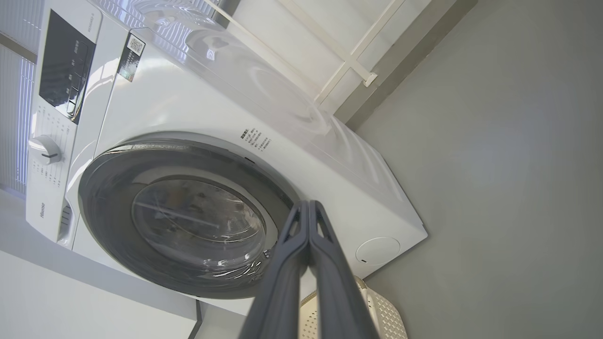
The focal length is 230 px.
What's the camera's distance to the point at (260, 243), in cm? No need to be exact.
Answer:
roughly 54 centimetres
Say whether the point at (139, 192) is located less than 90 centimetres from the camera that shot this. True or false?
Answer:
true
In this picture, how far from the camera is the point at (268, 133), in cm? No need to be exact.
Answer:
roughly 38 centimetres
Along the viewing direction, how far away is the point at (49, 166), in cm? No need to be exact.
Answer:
roughly 42 centimetres
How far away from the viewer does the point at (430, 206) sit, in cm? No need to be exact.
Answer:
roughly 59 centimetres
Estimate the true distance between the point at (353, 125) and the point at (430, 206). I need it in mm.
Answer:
roughly 606 millimetres
